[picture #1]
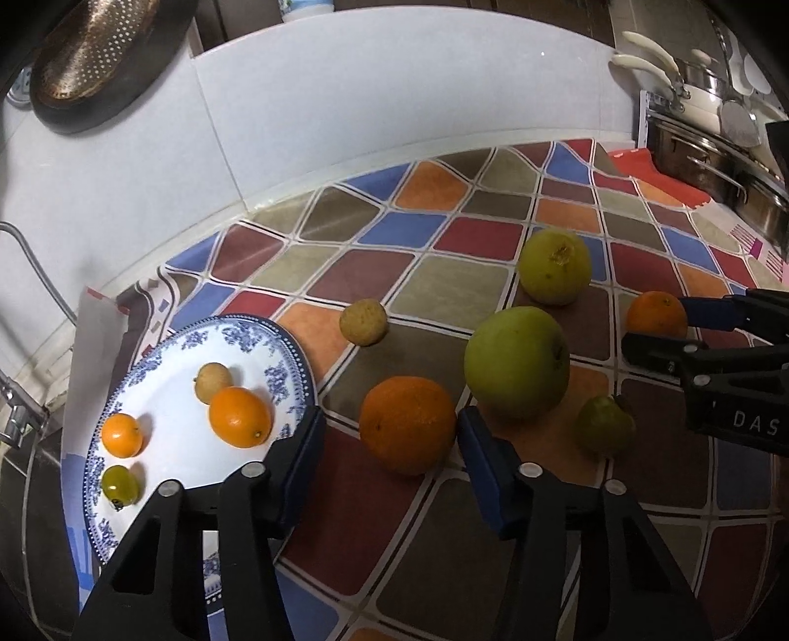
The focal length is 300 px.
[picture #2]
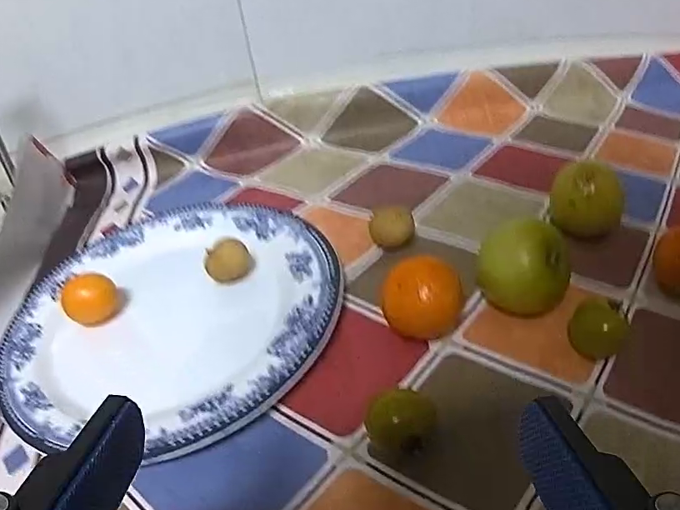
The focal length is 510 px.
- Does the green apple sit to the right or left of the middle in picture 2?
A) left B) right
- B
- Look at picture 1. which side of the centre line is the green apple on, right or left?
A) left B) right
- B
